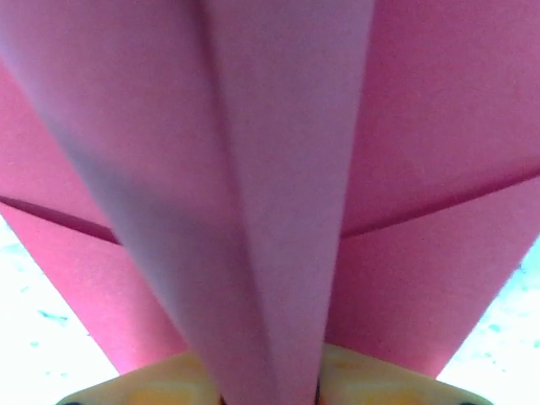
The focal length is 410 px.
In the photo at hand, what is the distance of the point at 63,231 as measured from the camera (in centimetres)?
7.9

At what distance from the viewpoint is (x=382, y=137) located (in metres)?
0.072

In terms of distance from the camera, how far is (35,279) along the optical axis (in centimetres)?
8.6

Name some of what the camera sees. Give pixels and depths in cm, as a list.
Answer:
- plane (272, 163): 3.6 cm

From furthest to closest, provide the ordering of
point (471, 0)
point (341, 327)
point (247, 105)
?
point (341, 327)
point (471, 0)
point (247, 105)

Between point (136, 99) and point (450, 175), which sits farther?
point (450, 175)

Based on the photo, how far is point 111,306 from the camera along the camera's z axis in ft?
0.278

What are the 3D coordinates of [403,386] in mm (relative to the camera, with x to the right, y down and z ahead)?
(22, 31, 68)

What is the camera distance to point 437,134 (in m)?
0.072

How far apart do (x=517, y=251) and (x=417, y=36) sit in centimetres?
4.6

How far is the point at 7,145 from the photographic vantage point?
7.4 centimetres

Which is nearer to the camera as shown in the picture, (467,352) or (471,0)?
(471,0)

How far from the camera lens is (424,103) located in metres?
0.070

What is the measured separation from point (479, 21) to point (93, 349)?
0.329 feet

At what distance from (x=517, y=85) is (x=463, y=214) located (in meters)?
0.024

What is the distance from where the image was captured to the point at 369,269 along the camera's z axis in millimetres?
80

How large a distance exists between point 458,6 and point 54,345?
0.344ft

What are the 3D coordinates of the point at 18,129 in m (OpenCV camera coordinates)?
(-0.045, -0.013, 0.073)
